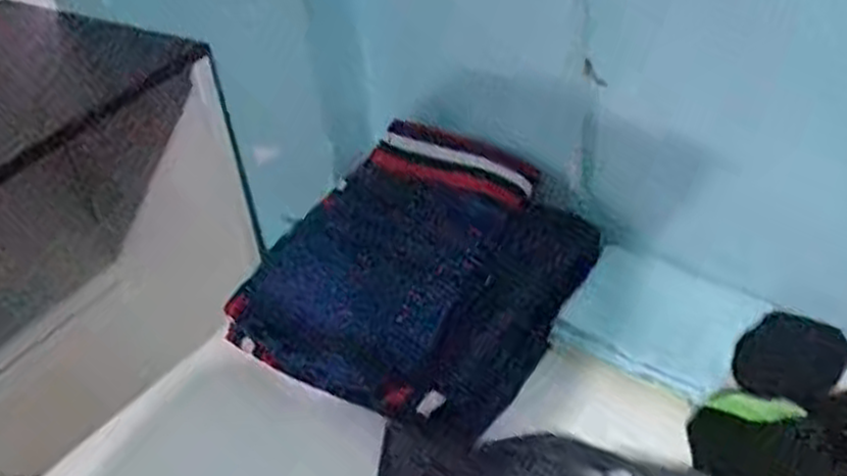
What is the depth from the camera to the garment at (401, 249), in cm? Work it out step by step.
Edges: (440, 129), (313, 386)
True span across the view ≈ 28.3 cm
Span in the image = √((440 − 313)² + (386 − 129)²) = 287 px
Focal length ≈ 820 px
Distance = focal length × true span / span in the image = 820 × 28.3 / 287 = 80.9 cm
